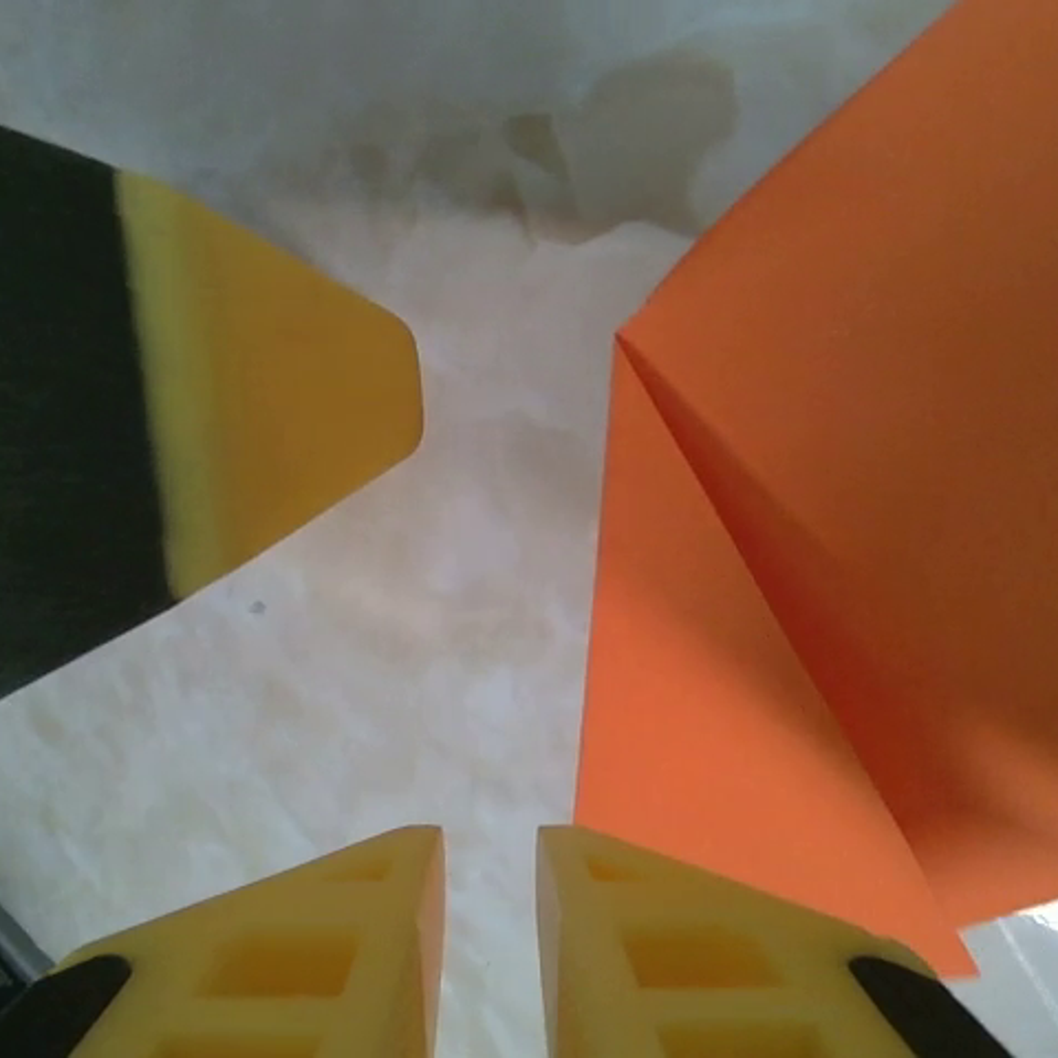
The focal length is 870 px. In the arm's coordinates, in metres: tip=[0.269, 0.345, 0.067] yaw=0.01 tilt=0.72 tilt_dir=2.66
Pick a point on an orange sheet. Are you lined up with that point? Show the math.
Orange sheet: at (907, 391)
Where the gripper would land if lowered straight down: (697, 728)
Offset right in the picture ≈ 0.028 m
Offset up in the picture ≈ 0.051 m
Picture right, in the arm's axes = (cos(yaw), sin(yaw)) = (cos(0.01), sin(0.01)) = (1.000, 0.010)
Picture up, in the arm's axes = (-sin(yaw), cos(yaw)) = (-0.010, 1.000)
Move = offset right · picture right + offset up · picture up = 0.028 · (1.000, 0.010) + 0.051 · (-0.010, 1.000) = (0.027, 0.051) m
Target = tip + move = (0.269, 0.345) + (0.027, 0.051) = (0.296, 0.396) m
Length of the move = √(0.027² + 0.051²) = 0.058 m
Lined up (within 0.02 m)? 0.058 ≥ 0.02, so no
